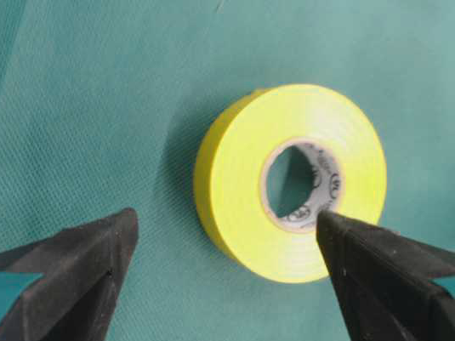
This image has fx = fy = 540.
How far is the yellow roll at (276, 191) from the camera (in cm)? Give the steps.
Real size: about 7.9 cm
Opposite edges: (221, 250), (357, 107)
Size in the image = sqrt((357 - 221)^2 + (250 - 107)^2) = 197 px
Depth = focal length * real size / size in the image = 540 * 7.9 / 197 = 21.7 cm
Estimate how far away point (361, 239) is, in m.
0.132
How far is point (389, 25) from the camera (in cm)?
24.2
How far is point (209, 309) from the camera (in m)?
0.219
